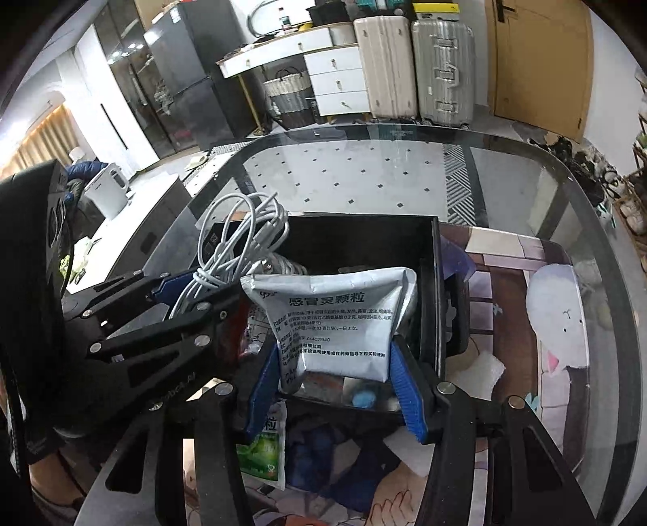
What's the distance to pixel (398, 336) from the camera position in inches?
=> 4.5 inches
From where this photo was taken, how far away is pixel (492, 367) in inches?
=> 5.2 inches
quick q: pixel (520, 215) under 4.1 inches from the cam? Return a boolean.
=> false
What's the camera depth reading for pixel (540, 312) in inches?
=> 6.4 inches
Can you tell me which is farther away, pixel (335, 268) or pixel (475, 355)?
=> pixel (335, 268)
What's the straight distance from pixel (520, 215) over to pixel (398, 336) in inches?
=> 10.3 inches
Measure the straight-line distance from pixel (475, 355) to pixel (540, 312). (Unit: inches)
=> 3.2 inches
